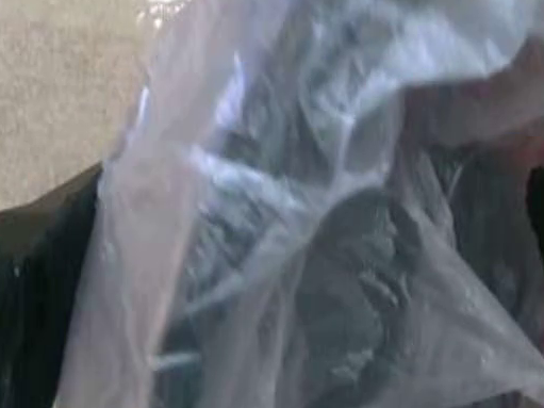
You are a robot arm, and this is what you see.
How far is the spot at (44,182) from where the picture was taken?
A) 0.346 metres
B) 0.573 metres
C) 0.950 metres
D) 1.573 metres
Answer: A) 0.346 metres
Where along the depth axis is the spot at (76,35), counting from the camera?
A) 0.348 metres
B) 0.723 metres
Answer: A) 0.348 metres
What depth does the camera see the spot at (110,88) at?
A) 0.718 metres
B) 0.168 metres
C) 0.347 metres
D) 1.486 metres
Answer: C) 0.347 metres
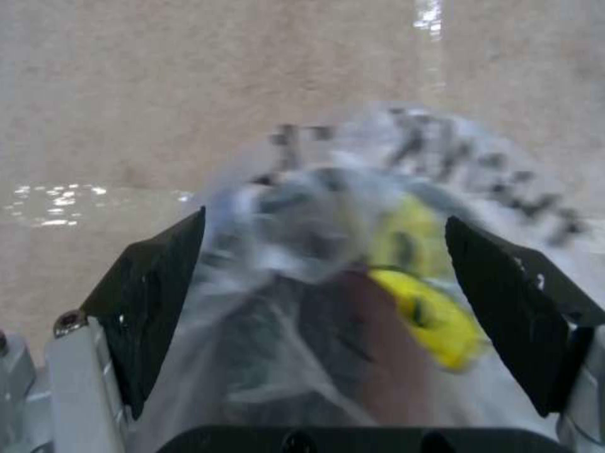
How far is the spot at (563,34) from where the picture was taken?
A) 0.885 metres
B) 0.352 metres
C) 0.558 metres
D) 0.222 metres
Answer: C) 0.558 metres
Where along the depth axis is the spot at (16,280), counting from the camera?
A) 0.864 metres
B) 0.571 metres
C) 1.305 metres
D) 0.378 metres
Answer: D) 0.378 metres
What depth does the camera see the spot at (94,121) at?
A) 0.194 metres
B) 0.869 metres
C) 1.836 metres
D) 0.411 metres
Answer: D) 0.411 metres
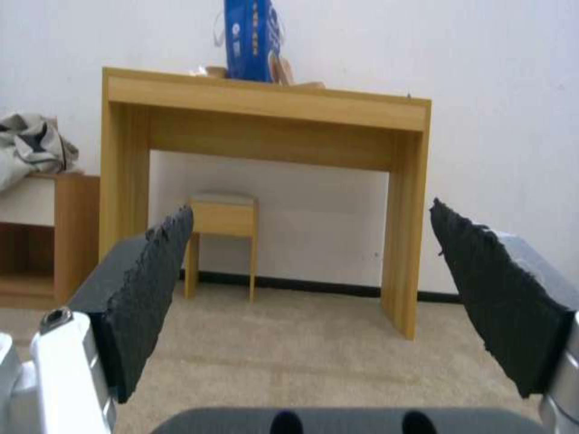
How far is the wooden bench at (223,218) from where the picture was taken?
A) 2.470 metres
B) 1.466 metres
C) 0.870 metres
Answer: B) 1.466 metres
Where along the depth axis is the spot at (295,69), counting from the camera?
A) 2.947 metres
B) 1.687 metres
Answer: B) 1.687 metres
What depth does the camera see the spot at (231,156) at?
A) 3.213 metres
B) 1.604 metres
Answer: B) 1.604 metres
